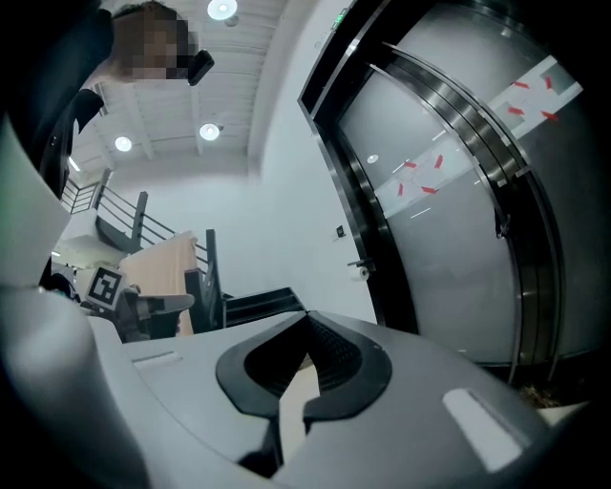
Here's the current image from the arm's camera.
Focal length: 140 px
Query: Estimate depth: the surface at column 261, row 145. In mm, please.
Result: That's 3954 mm.
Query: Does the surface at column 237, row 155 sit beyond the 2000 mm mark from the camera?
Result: Yes.
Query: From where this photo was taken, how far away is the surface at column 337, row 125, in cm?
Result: 128.6 cm.
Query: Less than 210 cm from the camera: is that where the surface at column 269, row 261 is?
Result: No.
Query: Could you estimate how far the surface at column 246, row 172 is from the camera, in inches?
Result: About 173.5 in from the camera.
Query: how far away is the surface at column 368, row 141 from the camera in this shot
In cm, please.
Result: The surface at column 368, row 141 sits about 102.0 cm away.
